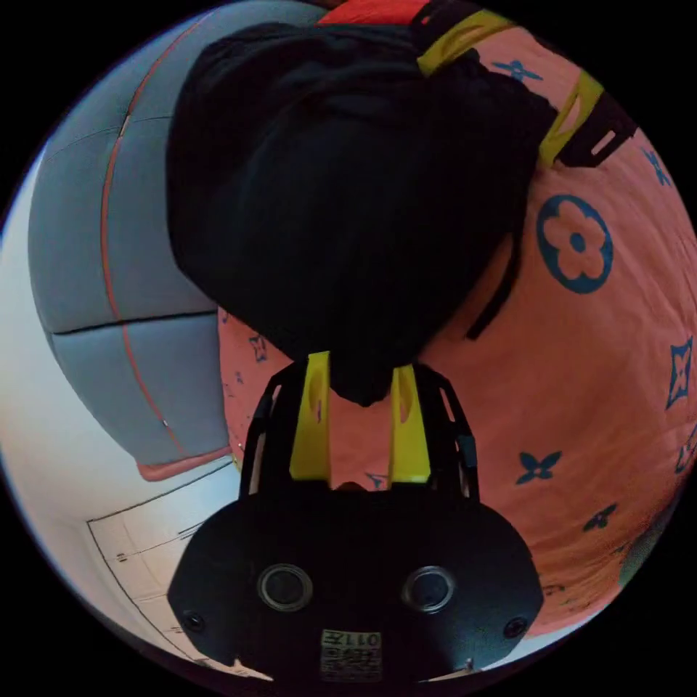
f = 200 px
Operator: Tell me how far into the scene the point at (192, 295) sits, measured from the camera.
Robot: 40.9 centimetres.
